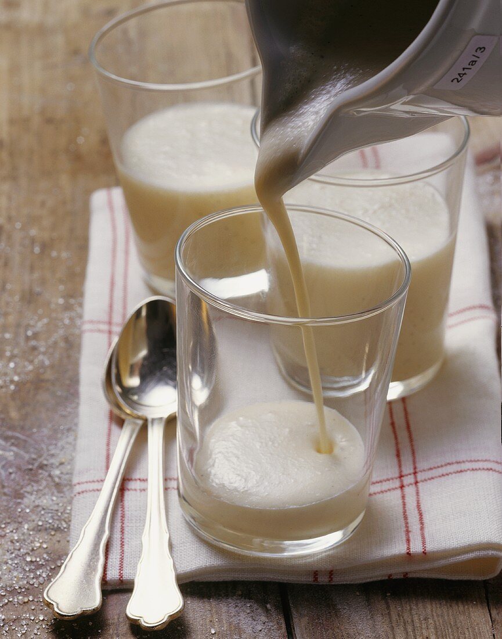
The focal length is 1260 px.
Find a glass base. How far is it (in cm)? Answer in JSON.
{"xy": [262, 544], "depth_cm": 44.7}
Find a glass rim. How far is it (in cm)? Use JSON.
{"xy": [284, 319], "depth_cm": 40.4}
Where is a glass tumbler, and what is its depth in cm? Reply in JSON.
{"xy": [270, 377], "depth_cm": 45.3}
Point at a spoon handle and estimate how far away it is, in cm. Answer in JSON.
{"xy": [154, 549], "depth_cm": 44.6}
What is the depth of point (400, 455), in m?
0.497
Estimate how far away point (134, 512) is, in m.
0.468
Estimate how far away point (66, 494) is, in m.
0.484
